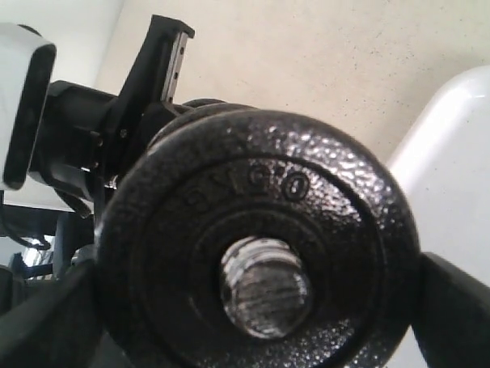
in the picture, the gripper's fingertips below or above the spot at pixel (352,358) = above
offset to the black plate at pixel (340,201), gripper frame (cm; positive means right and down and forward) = [2, -3, -1]
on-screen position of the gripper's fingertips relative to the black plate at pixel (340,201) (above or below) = below
